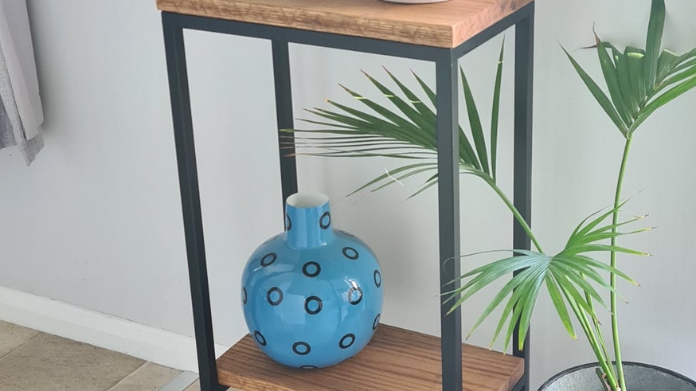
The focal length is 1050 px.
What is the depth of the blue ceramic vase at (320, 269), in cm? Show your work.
Endpoints: (312, 193), (312, 368)
True size ≈ 25.5 cm
Size in pixels = 368 - 193 = 175 px
Depth = focal length * true size / size in pixels = 1050 * 25.5 / 175 = 153.0 cm
